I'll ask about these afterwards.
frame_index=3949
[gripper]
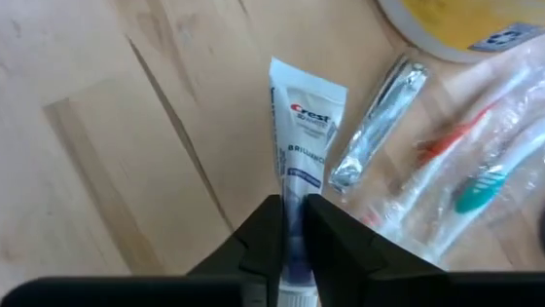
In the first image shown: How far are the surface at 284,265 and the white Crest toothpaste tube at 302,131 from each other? 0.045 meters
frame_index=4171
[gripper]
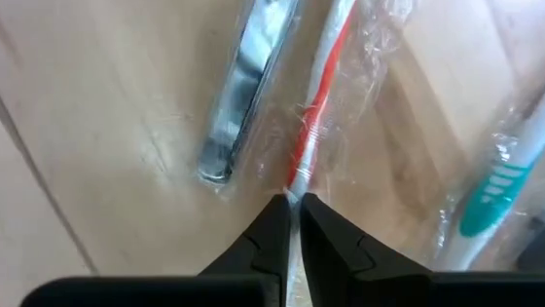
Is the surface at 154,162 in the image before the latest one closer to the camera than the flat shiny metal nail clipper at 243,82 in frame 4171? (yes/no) no
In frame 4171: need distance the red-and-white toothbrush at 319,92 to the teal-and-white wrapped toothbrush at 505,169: 0.080 meters
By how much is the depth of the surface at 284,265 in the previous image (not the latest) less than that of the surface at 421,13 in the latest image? 0.021 meters
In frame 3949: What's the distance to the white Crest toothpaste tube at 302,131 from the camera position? 0.110 meters
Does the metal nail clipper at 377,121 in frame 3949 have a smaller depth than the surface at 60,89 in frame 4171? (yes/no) no
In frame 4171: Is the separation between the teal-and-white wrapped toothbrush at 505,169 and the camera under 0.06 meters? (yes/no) no
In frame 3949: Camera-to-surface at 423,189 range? 0.164 meters
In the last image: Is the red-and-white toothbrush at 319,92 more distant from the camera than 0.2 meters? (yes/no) no
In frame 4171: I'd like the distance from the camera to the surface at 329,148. 0.117 meters
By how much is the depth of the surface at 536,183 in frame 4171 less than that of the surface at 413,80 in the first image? 0.042 meters
